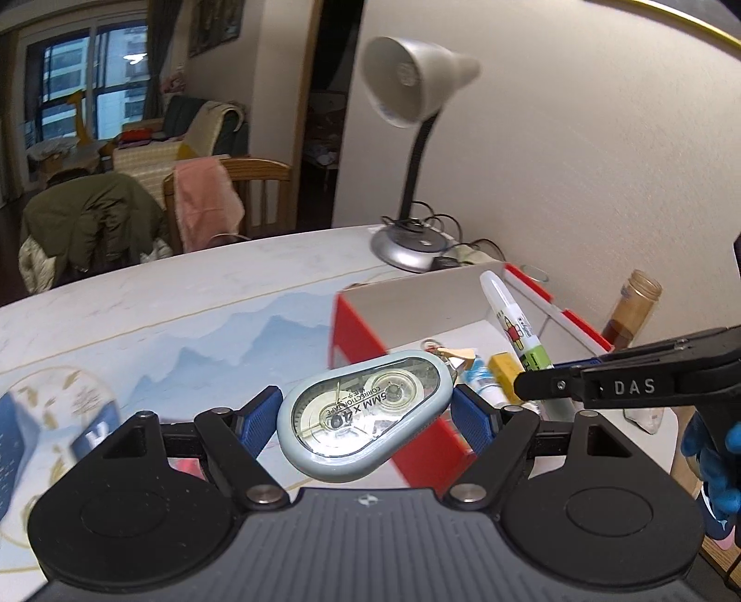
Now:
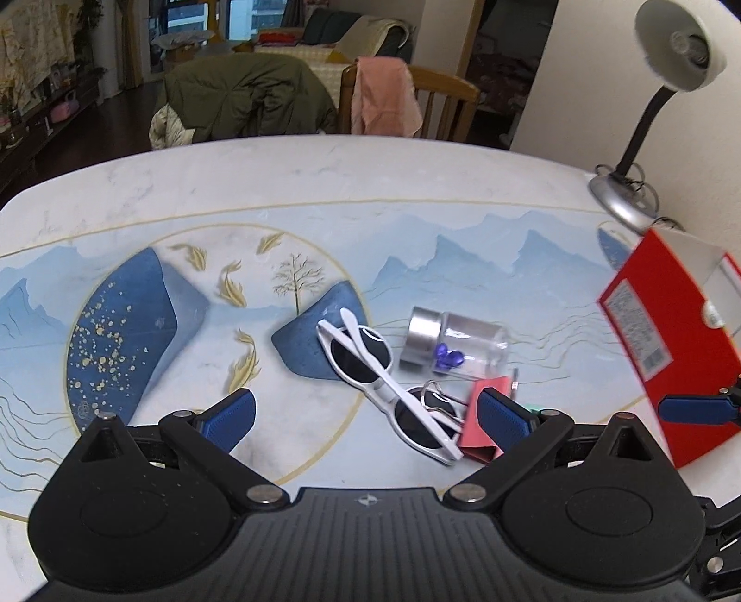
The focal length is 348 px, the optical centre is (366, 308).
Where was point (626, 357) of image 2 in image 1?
hidden
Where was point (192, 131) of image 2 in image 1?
[53, 259]
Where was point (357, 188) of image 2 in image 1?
[132, 319]
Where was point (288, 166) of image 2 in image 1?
[89, 308]
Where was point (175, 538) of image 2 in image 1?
on the gripper
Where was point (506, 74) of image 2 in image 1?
hidden
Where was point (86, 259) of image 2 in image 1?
out of view
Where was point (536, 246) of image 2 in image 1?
[273, 332]
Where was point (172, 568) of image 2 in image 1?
on the gripper
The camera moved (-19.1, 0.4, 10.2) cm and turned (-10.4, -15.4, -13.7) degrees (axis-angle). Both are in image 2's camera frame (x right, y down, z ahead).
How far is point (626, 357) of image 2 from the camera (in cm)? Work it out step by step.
In image 1: hidden, so can't triangulate
Depth ≈ 27.4 cm
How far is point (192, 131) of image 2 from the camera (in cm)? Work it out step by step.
In image 1: (53, 259)
Lens distortion: too large to triangulate
Depth ≈ 89.4 cm
